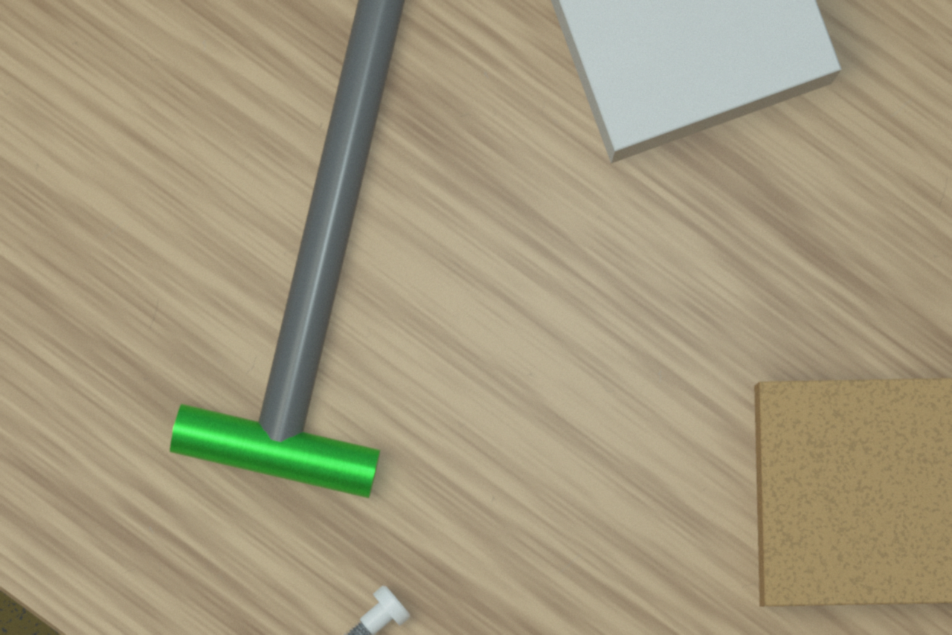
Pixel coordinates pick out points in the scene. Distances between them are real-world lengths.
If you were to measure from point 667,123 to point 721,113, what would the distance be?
0.029 m

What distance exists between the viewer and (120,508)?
2.053 m

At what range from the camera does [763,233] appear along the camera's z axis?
2.066 meters

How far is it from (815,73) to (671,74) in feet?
0.250

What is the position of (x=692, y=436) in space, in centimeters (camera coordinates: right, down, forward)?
(11.7, 6.4, 205.7)

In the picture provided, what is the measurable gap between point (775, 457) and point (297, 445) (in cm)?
25.5

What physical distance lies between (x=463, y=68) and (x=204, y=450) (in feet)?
0.828

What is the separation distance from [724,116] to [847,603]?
10.57 inches

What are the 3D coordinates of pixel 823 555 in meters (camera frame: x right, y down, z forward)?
(0.184, 0.126, 2.013)

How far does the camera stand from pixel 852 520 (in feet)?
6.610

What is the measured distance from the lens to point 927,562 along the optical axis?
2013mm

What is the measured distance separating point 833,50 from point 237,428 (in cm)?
37.6

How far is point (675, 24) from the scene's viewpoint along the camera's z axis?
2.018 meters

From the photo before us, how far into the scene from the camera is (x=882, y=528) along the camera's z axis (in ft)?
6.609

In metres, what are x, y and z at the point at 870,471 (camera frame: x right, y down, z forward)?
(0.210, 0.082, 2.017)

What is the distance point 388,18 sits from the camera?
2051mm

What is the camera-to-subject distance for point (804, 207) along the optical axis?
2.067m

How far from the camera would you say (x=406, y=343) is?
206.1cm
